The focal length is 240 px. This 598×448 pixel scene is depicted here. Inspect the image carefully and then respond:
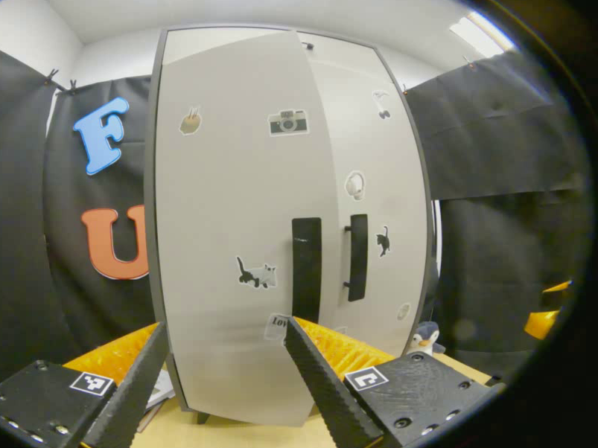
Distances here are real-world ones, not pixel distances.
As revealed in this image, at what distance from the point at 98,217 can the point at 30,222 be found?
0.233 metres

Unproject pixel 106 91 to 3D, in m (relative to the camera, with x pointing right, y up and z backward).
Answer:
(-0.628, 0.553, -0.505)

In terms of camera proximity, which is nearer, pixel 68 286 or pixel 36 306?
pixel 36 306

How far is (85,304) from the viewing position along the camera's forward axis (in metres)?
0.488

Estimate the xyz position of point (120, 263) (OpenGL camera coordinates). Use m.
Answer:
(-0.526, -0.146, -0.558)

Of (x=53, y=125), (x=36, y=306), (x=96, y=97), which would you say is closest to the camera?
(x=36, y=306)

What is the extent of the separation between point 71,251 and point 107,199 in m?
0.226

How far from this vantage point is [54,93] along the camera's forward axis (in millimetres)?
336

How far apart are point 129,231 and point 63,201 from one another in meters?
0.258

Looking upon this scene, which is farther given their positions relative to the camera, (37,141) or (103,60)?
(103,60)

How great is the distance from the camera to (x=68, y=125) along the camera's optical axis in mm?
441

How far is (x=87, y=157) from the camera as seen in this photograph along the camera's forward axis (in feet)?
1.651

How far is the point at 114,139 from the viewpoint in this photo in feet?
1.753

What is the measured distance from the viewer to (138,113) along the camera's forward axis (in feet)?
1.841

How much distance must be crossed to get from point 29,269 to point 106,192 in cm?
37.5

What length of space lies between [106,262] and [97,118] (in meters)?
0.561

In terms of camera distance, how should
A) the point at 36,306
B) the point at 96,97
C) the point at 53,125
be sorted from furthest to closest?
the point at 96,97, the point at 53,125, the point at 36,306

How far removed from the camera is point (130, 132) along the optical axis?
55.7 centimetres

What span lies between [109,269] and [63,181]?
1.191 feet

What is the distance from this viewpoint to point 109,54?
547 mm

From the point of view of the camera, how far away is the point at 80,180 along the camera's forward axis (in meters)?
0.499

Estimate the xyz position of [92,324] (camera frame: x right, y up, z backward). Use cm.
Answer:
(-64.7, -40.8, -50.0)

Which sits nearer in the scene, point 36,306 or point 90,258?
point 36,306
